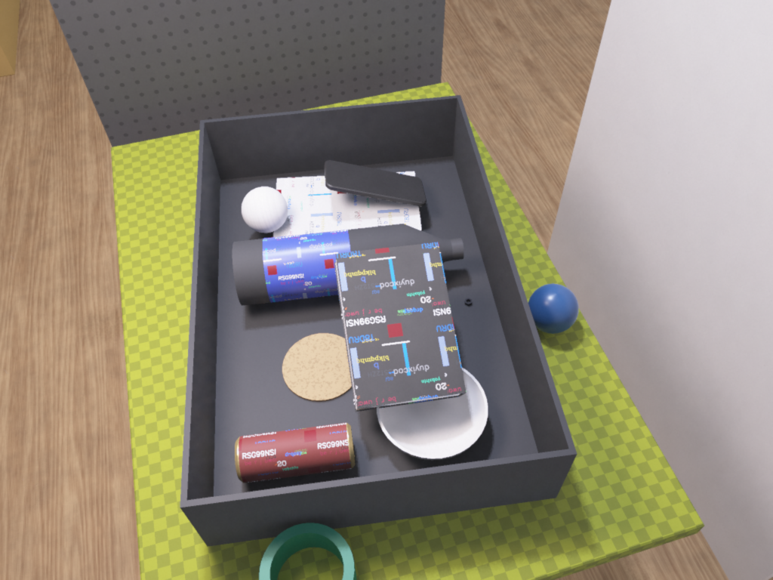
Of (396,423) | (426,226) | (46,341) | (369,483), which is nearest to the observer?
(369,483)

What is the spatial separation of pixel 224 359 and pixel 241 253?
14.3 centimetres

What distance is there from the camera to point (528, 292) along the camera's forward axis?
3.209 feet

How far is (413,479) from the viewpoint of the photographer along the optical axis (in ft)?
2.279

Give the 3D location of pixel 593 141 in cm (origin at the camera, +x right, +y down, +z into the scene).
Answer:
(43.6, -31.2, 144.8)

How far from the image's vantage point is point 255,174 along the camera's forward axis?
112.7 cm

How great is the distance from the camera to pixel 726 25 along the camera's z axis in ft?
3.275

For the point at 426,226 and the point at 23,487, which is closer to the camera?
the point at 426,226

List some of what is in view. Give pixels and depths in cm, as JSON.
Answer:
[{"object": "ball", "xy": [264, 209], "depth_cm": 97.1}, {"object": "phone", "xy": [374, 183], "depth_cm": 102.3}]

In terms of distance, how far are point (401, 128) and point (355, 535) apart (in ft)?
2.051

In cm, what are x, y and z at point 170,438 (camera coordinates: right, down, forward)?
(-26.6, 18.3, 84.9)

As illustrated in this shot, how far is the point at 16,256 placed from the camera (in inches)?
74.19

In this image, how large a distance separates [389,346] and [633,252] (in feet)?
2.568

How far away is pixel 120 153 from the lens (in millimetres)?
1176

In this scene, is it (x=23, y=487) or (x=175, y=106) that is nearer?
(x=175, y=106)

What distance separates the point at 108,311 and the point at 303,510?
48.39 inches

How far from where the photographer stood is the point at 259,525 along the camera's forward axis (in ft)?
2.421

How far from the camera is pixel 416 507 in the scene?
2.492ft
